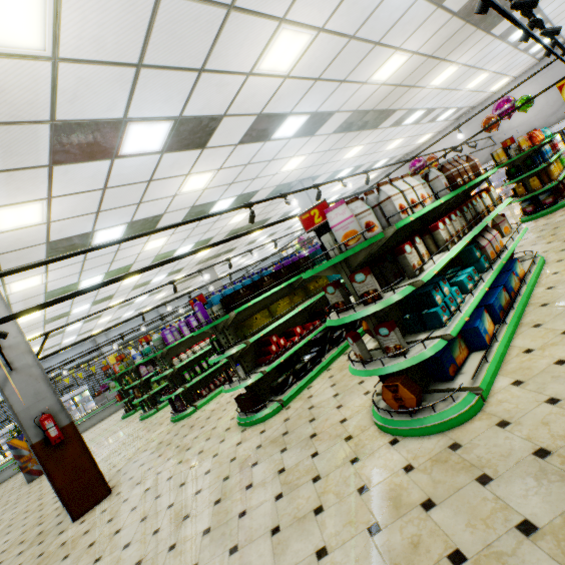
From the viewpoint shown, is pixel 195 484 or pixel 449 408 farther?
pixel 195 484

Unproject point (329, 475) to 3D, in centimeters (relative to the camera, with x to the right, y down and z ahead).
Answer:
(47, 197, 323)

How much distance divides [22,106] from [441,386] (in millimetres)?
5483

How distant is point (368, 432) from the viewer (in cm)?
361

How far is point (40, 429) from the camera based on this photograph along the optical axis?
562cm

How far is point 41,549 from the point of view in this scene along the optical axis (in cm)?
510

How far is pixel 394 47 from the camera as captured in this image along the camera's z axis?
656 centimetres

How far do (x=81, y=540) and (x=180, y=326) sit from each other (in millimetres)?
5349

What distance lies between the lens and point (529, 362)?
3.35m

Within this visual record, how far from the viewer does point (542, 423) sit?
2.53 m

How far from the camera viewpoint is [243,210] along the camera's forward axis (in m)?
12.0

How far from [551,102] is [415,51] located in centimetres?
1175

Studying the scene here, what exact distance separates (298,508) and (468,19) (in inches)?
378

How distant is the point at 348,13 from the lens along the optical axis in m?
4.90

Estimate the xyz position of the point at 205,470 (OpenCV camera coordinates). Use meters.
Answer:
(-1.17, 2.88, 4.81)

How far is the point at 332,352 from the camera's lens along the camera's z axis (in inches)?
269

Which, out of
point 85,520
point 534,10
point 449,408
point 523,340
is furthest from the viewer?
point 534,10

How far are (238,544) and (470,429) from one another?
2378 millimetres

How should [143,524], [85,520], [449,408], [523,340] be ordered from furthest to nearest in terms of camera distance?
[85,520] → [143,524] → [523,340] → [449,408]

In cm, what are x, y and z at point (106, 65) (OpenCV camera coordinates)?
(-196, -240, 359)

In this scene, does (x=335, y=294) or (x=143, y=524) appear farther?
(x=143, y=524)

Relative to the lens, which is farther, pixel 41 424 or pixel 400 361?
pixel 41 424

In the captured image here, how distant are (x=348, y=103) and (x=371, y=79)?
72 centimetres
